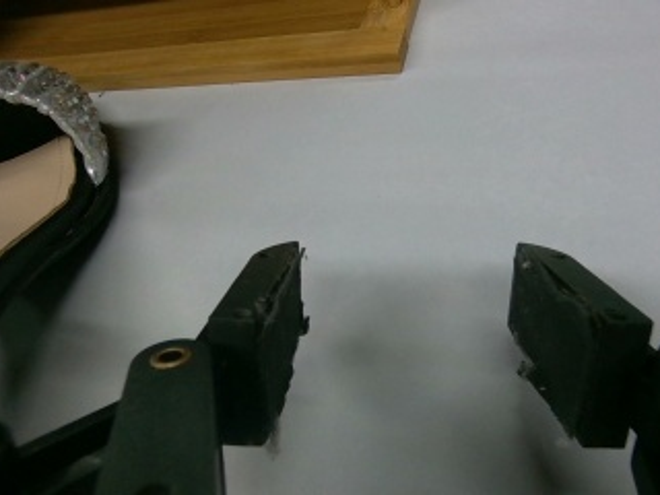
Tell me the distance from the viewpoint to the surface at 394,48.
17.8 centimetres.
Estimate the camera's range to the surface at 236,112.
19.8 centimetres.
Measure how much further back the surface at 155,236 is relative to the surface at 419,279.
4.0 centimetres.
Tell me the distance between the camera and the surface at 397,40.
18.1 centimetres.
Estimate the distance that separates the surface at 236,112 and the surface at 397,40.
7.5 centimetres.
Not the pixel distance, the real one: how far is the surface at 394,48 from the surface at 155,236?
11.7 centimetres.
